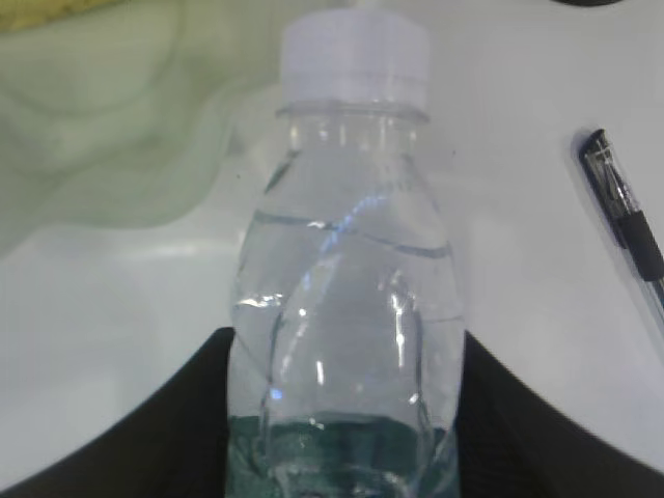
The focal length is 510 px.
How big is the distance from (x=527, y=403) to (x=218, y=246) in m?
0.157

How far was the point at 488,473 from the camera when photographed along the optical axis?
0.087 metres

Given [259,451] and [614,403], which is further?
[614,403]

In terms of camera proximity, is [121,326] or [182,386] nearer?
[182,386]

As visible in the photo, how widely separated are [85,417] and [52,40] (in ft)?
0.522

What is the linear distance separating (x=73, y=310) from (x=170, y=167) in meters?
0.072

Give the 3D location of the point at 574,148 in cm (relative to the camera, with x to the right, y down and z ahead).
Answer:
(10.5, -3.7, 22.4)

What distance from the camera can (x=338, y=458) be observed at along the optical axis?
3.44 inches

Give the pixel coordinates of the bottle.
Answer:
(348,301)

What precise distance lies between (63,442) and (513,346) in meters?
0.190

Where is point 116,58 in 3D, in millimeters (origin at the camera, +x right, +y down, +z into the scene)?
(-92, -75, 221)

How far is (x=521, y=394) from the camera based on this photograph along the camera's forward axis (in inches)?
3.49

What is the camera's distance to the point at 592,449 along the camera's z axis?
0.239 feet

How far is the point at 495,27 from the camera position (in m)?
0.226

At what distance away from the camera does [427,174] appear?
0.726 feet

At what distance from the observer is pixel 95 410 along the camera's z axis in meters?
0.212

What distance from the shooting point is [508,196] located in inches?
8.73

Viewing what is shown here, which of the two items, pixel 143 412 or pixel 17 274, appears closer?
pixel 143 412
